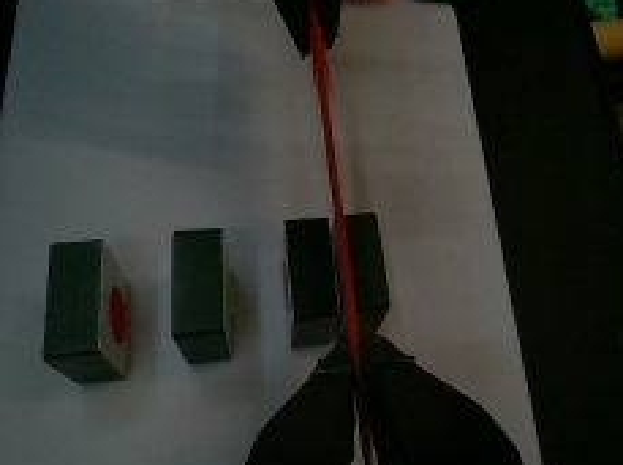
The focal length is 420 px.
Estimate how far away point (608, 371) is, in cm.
22.0
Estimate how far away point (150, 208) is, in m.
0.211
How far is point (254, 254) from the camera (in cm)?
21.1
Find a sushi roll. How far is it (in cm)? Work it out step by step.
Pixel: (210, 295)
Edges: (172, 298), (224, 294)
Size in pixels = √((224 - 172)² + (298 - 294)²) = 52 px
Real size ≈ 1.9 cm
Depth = focal length × real size / size in pixels = 420 × 1.9 / 52 = 15.3 cm
